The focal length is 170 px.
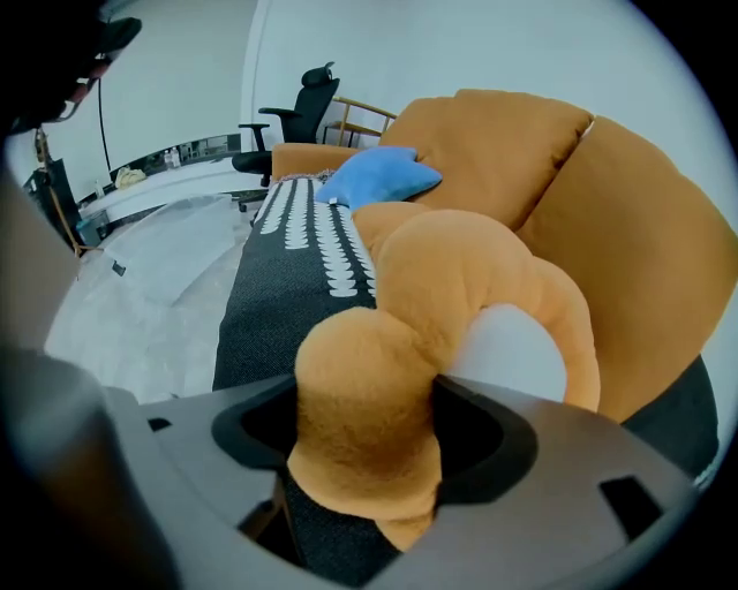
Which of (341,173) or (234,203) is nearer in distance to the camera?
(341,173)

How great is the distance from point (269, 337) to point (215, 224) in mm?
940

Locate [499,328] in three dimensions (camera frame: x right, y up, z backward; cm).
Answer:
(7.7, -2.1, -8.5)

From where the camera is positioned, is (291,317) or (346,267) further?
(346,267)

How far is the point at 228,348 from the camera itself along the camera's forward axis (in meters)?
0.188

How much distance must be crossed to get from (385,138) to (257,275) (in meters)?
0.775

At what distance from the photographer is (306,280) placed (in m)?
0.274

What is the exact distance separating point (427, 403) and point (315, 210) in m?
0.500

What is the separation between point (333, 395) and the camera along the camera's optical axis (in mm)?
71

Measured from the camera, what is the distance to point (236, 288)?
9.82 inches

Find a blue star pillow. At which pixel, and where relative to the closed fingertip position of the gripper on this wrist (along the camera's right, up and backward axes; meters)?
(381, 175), offset (0.042, 0.336, -0.269)

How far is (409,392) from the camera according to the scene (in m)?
0.073

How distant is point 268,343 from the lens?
200 mm

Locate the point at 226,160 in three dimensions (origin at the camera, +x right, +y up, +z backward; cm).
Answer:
(-125.1, 117.9, -107.5)

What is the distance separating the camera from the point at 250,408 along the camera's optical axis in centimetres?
4.7

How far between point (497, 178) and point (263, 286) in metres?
0.470

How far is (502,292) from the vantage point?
9.5cm

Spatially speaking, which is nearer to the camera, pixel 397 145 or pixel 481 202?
pixel 481 202

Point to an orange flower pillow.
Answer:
[462,288]
